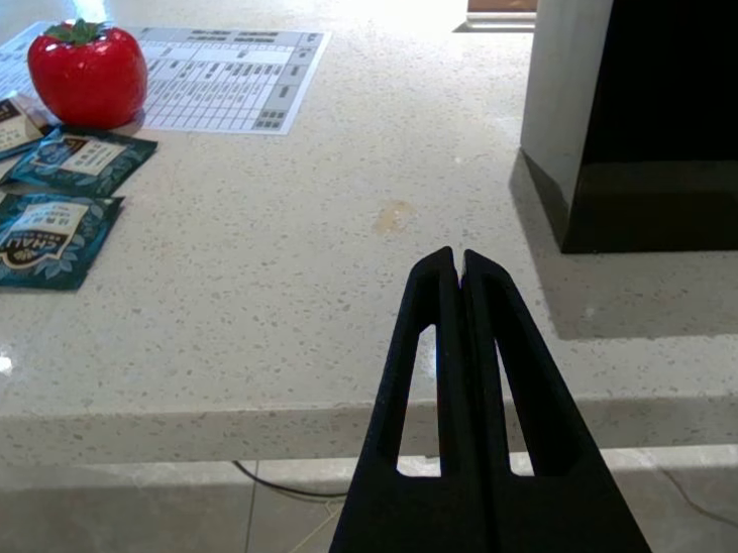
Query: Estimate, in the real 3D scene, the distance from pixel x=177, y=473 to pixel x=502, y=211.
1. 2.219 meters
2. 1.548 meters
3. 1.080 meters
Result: 3
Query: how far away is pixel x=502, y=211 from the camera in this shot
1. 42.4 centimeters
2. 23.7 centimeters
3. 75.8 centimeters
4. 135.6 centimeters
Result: 1
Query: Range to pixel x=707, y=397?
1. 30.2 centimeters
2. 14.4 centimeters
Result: 1
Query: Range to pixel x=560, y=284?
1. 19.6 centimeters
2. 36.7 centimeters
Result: 2
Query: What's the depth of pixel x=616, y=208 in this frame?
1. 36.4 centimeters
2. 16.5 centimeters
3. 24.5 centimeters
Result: 1
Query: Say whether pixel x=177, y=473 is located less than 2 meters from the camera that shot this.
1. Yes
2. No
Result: 1
